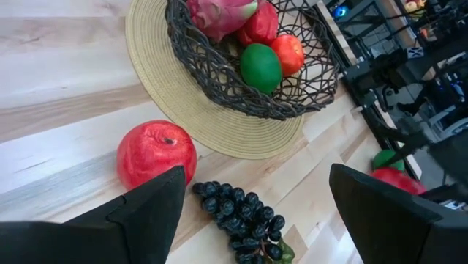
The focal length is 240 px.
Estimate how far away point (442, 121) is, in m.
2.717
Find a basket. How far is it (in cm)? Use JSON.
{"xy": [303, 94], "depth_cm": 44.9}
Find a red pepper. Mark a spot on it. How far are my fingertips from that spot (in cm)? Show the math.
Where the fingertips would meet: pixel (258, 176), depth ≈ 11.0 cm
Red pepper: pixel (259, 30), depth ≈ 40.3 cm
Forward = object depth − fingertip depth = 40.3 − 11.0 = 29.3 cm
Right of the fingertips ≈ 2.9 cm
Down from the fingertips ≈ -19.7 cm
Total distance = √(forward² + right² + down²) = √(29.3² + 2.9² + (-19.7)²) = 35.4 cm
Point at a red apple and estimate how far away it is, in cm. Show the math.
Position in the image: (156, 147)
Edge pixels: (117, 157), (194, 150)
Span in the image = √((194 − 117)² + (157 − 150)²) = 77 px
Physical span ≈ 7.4 cm
Depth = focal length × physical span / span in the image = 240 × 7.4 / 77 = 23.1 cm
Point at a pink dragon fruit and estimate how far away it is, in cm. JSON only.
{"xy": [218, 15], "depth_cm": 34.4}
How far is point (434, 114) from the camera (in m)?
2.811
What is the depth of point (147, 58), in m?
0.335
